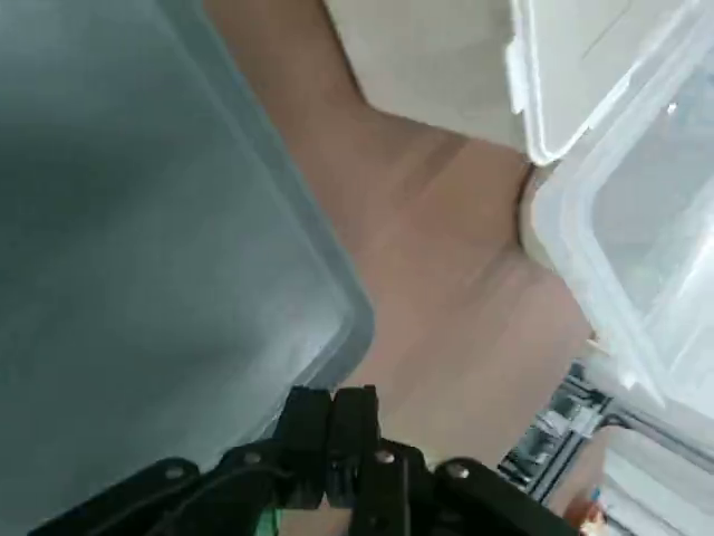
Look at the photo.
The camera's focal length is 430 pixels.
Depth estimate for pixel (191, 21), please. Measure in cm. 16 cm.
What's the depth of pixel (588, 458) in this frame? Measure in cm. 112 cm.
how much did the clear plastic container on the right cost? Can't tell its price from the photo.
What depth does the camera see the container wall @ (435, 61) at? Measure in cm. 16 cm.
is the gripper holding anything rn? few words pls Nothing visible, jaws look closed
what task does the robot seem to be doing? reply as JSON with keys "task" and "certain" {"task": "unclear, maybe moving over a work surface with a tray and plastic containers", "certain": false}
